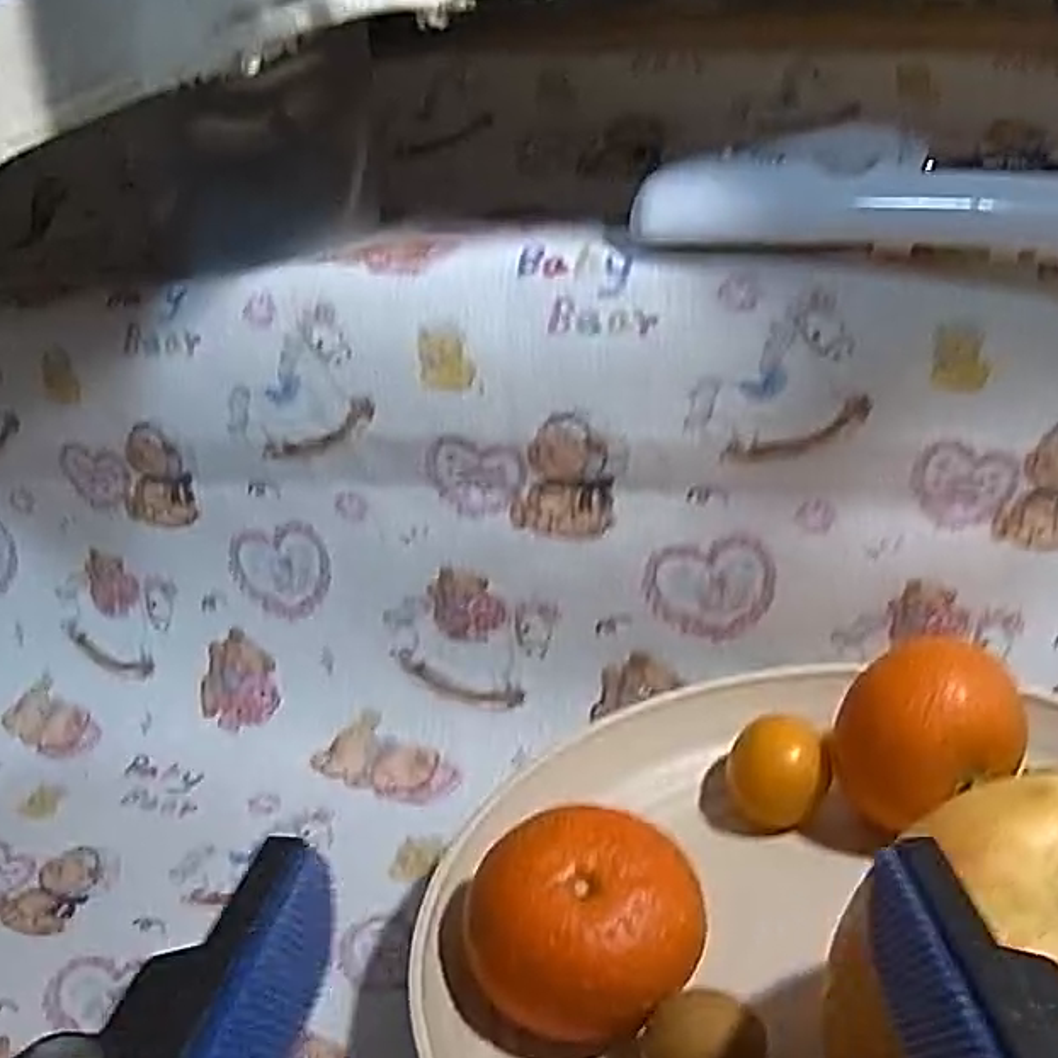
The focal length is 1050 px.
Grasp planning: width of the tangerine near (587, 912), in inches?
1.9 inches
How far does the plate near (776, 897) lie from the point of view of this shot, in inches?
9.5 inches
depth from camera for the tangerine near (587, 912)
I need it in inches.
7.7 inches
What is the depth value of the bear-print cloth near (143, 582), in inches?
12.9 inches
